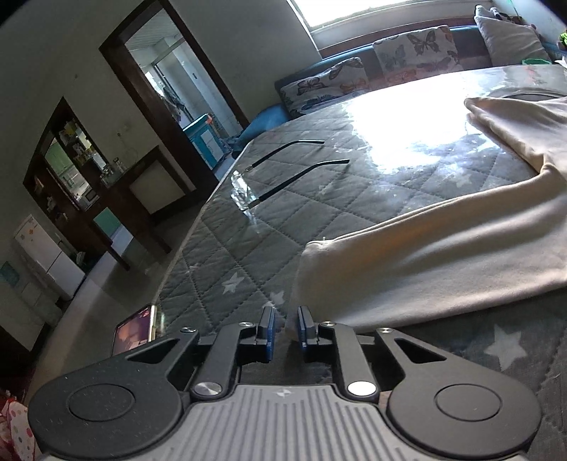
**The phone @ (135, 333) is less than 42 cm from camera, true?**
yes

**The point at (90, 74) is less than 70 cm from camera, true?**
no

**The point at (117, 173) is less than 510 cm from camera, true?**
yes

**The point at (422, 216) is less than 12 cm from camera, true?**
no

